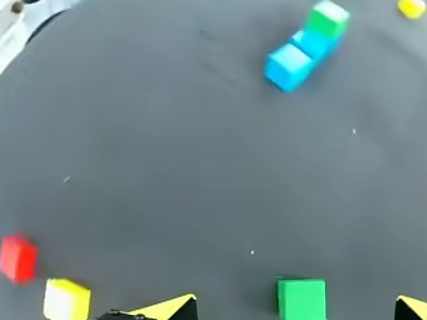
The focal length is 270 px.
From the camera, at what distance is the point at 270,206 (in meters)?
0.217

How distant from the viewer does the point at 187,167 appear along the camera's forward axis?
9.22 inches

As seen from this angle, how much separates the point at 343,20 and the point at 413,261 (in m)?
0.250

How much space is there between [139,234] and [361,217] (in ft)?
0.631

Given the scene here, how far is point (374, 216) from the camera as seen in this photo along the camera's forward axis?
8.12 inches

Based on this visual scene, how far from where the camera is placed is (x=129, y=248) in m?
0.212

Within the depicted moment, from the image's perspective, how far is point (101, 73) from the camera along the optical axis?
28.3 centimetres

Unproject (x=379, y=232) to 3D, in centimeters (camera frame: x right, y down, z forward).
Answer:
(14.5, 6.4, 20.0)

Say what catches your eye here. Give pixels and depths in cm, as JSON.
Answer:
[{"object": "table", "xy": [194, 144], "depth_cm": 24.2}, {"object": "green cube", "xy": [302, 301], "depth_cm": 16.0}]

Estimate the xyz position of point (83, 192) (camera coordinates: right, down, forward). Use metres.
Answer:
(-0.124, 0.024, 0.234)

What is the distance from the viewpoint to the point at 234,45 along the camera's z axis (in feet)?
0.937

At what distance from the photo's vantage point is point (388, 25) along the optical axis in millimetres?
306

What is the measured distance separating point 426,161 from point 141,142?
0.290 metres

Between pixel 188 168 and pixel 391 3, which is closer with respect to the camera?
pixel 188 168

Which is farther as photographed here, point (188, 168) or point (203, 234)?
point (188, 168)

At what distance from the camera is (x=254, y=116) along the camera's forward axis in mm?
249

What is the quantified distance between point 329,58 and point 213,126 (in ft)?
0.514
